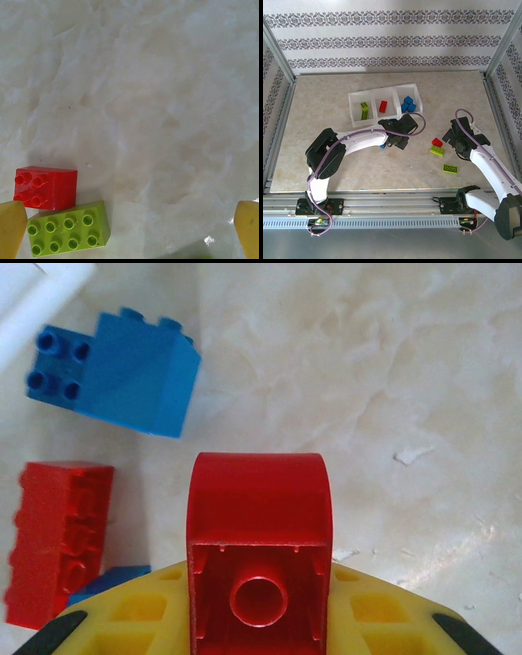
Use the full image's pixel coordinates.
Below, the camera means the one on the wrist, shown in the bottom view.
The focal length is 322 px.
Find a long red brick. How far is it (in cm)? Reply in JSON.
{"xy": [57, 541], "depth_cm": 12.1}
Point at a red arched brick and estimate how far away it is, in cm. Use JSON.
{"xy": [259, 533], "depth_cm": 7.0}
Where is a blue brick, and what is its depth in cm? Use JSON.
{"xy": [122, 373], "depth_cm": 11.6}
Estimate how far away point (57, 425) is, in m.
0.152
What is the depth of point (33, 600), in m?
0.122
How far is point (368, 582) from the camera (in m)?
0.077
